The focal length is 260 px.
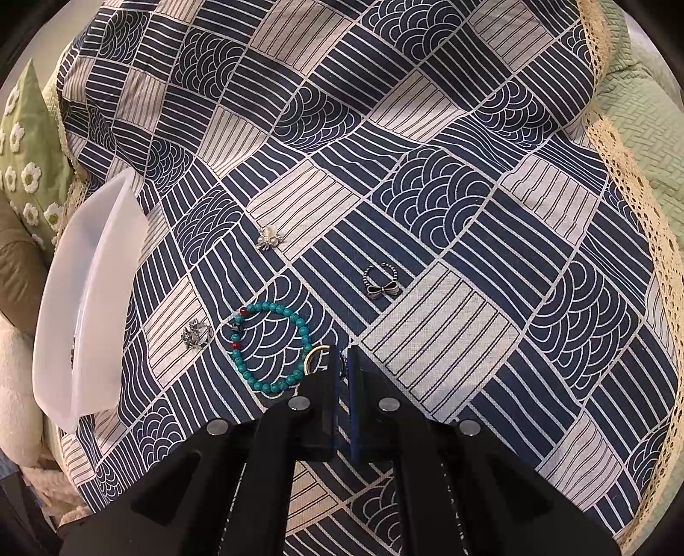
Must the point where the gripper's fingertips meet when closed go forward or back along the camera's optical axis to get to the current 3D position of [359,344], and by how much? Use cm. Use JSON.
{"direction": "forward", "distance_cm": 2.7}

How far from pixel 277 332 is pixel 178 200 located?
21.4 cm

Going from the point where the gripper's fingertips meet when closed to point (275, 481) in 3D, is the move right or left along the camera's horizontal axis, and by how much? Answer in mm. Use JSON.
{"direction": "left", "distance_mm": 17}

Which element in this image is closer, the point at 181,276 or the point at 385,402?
the point at 385,402

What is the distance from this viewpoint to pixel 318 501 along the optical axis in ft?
0.402

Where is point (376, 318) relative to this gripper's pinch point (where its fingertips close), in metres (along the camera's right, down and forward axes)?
(0.021, -0.016, 0.031)

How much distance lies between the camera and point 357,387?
9.4cm

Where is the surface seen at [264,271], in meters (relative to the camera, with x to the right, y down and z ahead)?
(-0.056, -0.010, 0.190)

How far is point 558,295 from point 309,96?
0.266 meters

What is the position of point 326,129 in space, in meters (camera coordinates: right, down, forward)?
(-0.014, -0.157, 0.235)

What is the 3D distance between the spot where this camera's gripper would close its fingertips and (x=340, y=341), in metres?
0.030

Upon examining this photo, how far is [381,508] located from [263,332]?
5.48 inches

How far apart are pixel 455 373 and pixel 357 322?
6.8 centimetres

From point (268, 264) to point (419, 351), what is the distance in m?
0.122

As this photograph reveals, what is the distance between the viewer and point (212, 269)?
7.95 inches

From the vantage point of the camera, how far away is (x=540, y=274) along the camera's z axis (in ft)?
0.446

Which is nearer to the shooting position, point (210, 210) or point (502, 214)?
point (502, 214)

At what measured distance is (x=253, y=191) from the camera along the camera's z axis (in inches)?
8.82

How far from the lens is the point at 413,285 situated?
0.162 metres

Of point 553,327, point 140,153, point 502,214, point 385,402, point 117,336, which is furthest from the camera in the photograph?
point 140,153

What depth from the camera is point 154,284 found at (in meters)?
0.215

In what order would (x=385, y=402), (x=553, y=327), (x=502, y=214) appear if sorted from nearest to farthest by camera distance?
(x=385, y=402) → (x=553, y=327) → (x=502, y=214)

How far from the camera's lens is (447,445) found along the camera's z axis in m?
0.067

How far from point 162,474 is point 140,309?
0.229m

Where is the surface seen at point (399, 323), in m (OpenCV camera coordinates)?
(0.036, 0.023, 0.156)

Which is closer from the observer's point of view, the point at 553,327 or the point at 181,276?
the point at 553,327

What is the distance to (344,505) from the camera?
0.119 m
